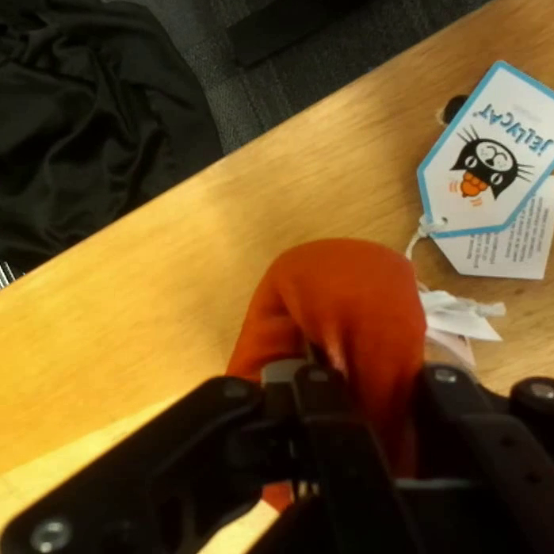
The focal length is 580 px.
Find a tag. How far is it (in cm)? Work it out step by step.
Position in the image: (513, 131)
Edge pixels: (447, 128), (534, 192)
Apparent span = sqrt((534 - 447)**2 + (192 - 128)**2) = 108 px
Physical span ~ 3.2 cm
Distance = focal length * physical span / apparent span = 580 * 3.2 / 108 = 17.2 cm
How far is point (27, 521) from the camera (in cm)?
8.5
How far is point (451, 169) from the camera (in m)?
0.175
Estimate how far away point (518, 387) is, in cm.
12.6
